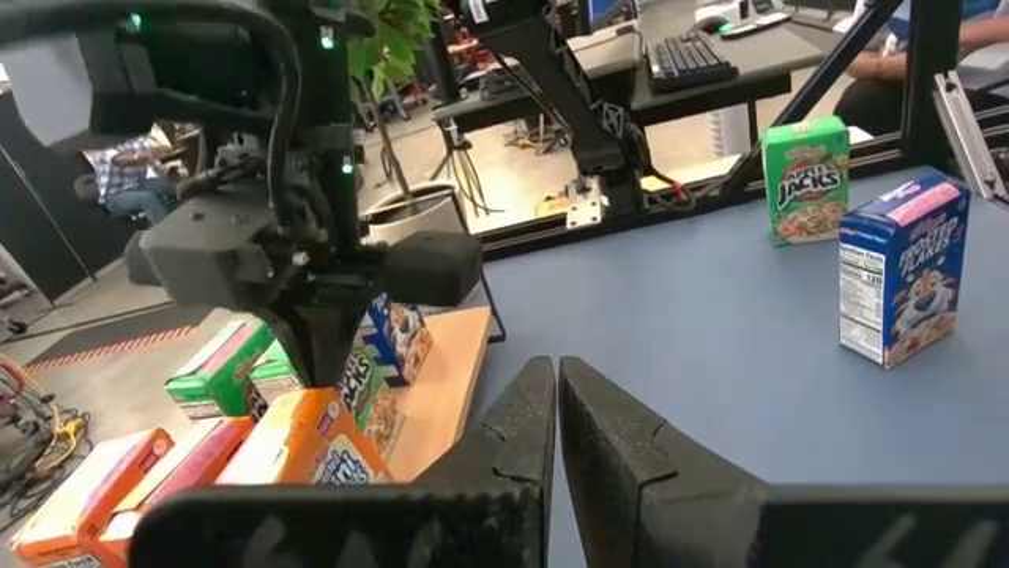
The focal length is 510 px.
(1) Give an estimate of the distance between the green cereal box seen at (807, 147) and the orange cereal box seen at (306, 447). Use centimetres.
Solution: 51.3 centimetres
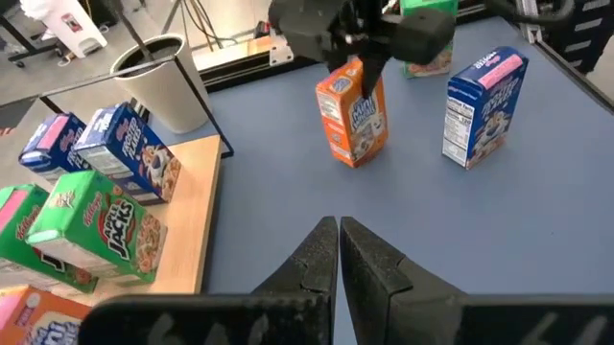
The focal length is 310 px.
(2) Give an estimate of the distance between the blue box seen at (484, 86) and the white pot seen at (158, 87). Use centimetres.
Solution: 44.9 centimetres
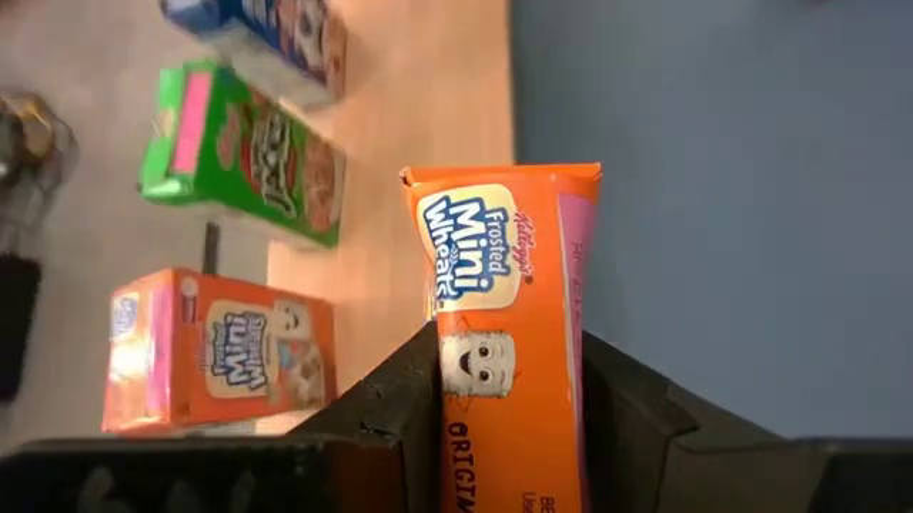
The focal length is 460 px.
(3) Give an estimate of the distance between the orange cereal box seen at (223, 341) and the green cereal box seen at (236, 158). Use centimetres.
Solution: 9.7 centimetres
